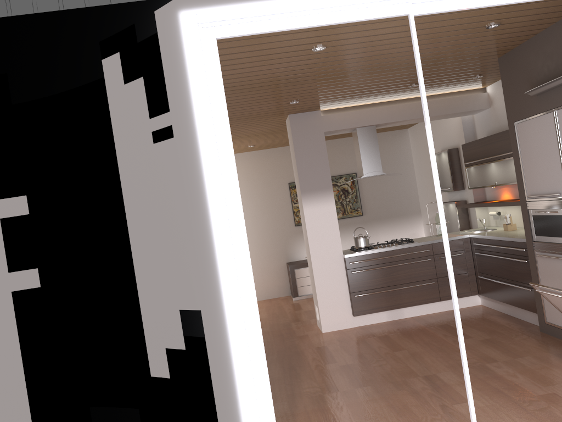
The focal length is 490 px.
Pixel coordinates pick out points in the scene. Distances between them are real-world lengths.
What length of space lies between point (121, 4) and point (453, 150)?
549 cm

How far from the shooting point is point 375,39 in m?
3.59

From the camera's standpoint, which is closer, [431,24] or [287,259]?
[431,24]

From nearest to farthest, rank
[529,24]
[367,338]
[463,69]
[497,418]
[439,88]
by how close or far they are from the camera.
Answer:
[497,418], [529,24], [463,69], [367,338], [439,88]

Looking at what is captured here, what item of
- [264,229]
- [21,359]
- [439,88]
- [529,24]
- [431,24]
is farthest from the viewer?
[264,229]

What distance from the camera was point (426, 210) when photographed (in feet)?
29.0

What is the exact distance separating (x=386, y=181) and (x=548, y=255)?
15.5 ft

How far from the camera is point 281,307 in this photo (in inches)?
310

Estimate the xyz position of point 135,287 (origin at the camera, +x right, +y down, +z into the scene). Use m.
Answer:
(-0.72, 0.38, 2.41)

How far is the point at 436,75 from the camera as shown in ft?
16.7

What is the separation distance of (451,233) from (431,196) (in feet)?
6.83

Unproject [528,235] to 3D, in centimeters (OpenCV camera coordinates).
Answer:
(240, 24, 471)

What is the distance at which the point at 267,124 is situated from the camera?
6382 mm

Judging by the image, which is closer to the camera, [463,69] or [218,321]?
[218,321]

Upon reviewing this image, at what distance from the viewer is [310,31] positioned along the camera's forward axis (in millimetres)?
3226

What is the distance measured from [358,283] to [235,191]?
3.76m

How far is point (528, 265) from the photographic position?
486 cm

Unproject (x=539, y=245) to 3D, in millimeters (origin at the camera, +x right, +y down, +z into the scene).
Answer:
(2429, 322, 4568)

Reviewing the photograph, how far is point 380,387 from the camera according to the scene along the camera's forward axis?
3.99m

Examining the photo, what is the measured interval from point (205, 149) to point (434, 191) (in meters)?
6.60

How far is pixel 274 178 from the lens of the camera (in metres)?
8.88

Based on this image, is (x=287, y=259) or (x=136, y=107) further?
(x=287, y=259)

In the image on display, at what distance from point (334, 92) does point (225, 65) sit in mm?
1754
